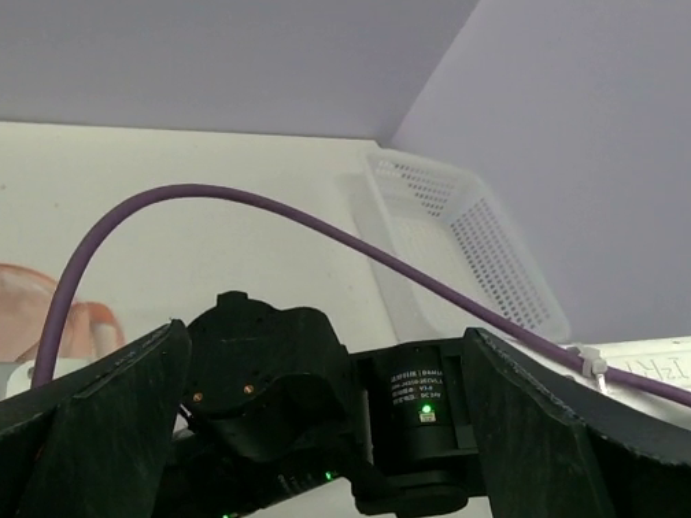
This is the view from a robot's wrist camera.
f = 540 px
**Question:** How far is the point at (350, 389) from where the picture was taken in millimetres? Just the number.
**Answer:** 256

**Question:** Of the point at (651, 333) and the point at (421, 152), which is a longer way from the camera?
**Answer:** point at (421, 152)

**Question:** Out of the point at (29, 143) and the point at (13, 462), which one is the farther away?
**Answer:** point at (29, 143)

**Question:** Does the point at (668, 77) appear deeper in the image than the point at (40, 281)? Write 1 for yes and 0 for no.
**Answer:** 1

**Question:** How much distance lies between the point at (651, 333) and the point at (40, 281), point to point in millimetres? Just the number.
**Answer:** 770

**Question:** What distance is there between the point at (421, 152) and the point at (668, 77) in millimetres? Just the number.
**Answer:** 441

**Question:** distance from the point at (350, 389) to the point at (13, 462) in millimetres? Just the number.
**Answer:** 194

